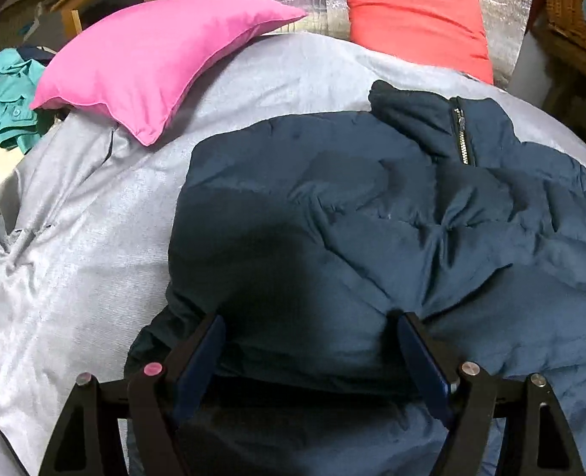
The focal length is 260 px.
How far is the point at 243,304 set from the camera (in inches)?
4.54

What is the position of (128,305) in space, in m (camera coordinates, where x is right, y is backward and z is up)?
(-0.125, -0.164, -0.049)

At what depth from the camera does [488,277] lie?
10.6cm

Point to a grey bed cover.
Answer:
[74,230]

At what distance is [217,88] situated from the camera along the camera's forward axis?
0.332 metres

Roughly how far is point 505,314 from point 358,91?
1.169 feet

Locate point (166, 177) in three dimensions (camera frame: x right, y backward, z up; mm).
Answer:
(-129, -240, 62)

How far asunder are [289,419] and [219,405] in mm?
37

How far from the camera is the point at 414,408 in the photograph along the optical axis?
0.317 feet

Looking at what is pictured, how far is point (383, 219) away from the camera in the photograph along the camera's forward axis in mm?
138

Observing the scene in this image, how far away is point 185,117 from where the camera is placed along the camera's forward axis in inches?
13.12

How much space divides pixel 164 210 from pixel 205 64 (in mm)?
198

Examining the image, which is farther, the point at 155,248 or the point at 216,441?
the point at 155,248

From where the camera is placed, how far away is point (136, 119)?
0.225 meters

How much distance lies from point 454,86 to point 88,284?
602mm

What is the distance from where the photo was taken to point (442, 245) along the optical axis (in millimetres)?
116

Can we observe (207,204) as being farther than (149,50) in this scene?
No

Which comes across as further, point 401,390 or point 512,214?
point 512,214
